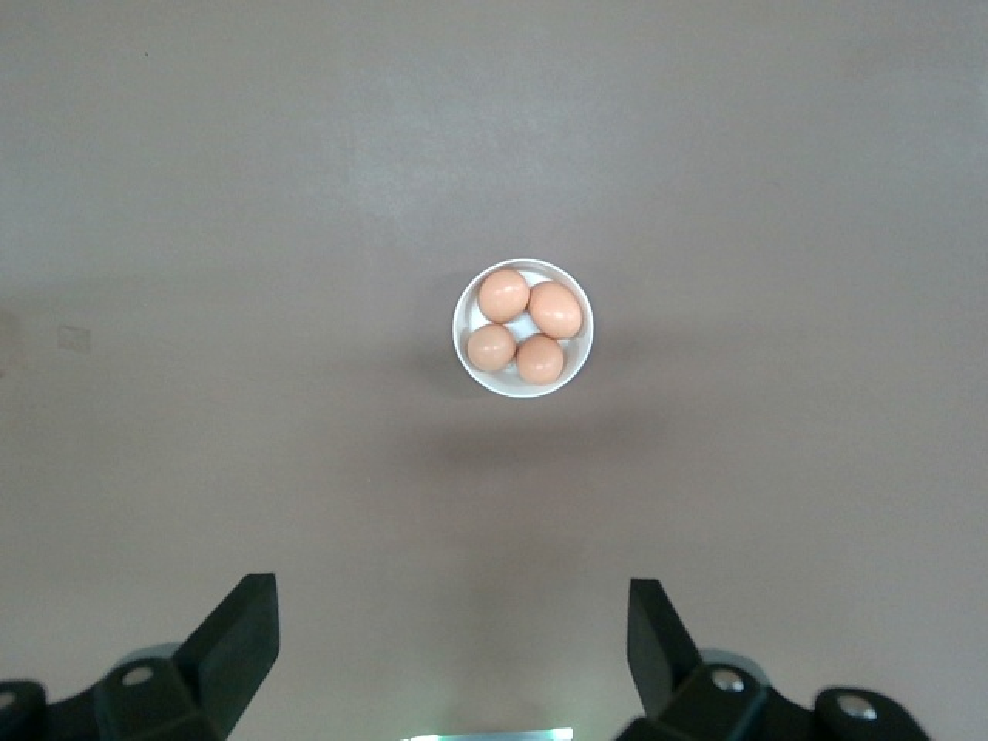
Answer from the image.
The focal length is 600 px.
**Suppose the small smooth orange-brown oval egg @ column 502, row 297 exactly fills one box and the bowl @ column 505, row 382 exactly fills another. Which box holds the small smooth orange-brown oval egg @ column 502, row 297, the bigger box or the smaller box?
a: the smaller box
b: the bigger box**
a

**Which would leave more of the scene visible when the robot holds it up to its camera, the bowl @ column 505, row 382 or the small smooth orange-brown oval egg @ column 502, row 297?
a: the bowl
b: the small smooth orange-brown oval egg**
b

